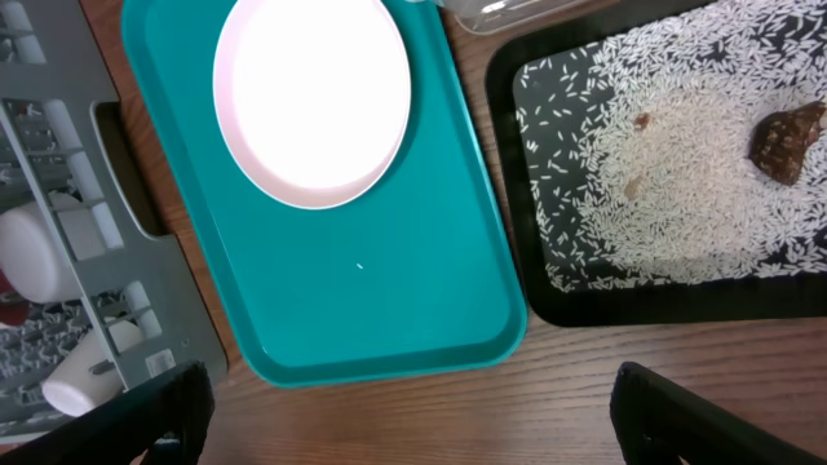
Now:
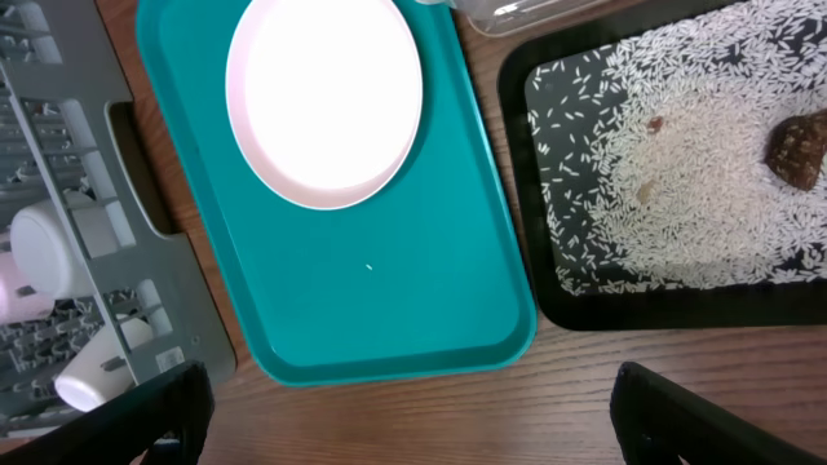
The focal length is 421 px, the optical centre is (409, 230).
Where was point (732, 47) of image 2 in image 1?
[715, 44]
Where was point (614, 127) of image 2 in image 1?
[601, 124]
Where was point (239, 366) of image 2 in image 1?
[231, 367]
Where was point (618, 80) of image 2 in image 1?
[604, 77]
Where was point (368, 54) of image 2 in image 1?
[357, 53]
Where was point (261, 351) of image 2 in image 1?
[252, 353]
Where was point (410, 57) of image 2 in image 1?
[398, 58]
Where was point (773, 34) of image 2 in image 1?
[756, 31]
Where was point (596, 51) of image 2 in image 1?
[582, 48]
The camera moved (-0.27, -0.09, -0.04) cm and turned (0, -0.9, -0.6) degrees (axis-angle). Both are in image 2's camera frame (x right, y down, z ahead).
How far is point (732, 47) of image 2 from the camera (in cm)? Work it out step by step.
Match in image 1: (715, 44)
Lens distortion: small
With the camera's turn undone = (715, 44) rotated by (0, 0.9, 0.6) degrees = (727, 45)
Shift in x = 727 − 732 = -5 px, too small to triangulate
Depth by eye ≈ 23.9 cm
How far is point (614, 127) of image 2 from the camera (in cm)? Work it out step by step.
Match in image 1: (601, 124)
Lens distortion: small
With the camera's turn undone = (601, 124) rotated by (0, 0.9, 0.6) degrees = (610, 125)
Shift in x = 610 − 614 = -4 px, too small to triangulate
Depth by eye ≈ 27.2 cm
